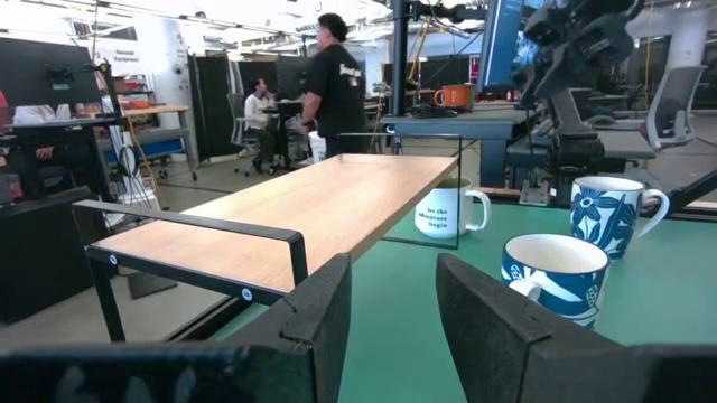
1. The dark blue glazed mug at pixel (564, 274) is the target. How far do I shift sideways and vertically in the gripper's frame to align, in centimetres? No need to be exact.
Shift 14 cm to the right and 9 cm down.
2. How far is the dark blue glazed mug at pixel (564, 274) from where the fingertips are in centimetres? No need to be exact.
22 cm in a straight line.
